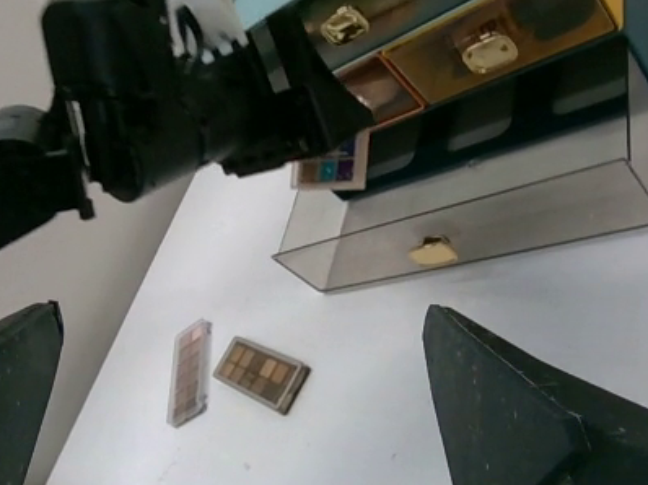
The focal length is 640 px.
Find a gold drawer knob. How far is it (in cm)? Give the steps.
Location: (349, 23)
Edge pixels: (329, 43), (360, 12)
Size in pixels = sqrt((360 - 329)^2 + (43 - 12)^2) = 44 px
Actual size ≈ 3.7 cm
Depth = focal length * actual size / size in pixels = 640 * 3.7 / 44 = 53.8 cm
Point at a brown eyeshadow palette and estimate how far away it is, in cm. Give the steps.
Location: (254, 370)
Edge pixels: (249, 396), (272, 352)
Size in pixels = sqrt((272 - 249)^2 + (396 - 352)^2) = 50 px
Actual size ≈ 5.0 cm
Depth = focal length * actual size / size in pixels = 640 * 5.0 / 50 = 64.0 cm
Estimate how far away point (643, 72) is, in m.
0.469
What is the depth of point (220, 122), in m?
0.398
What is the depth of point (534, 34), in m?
0.471
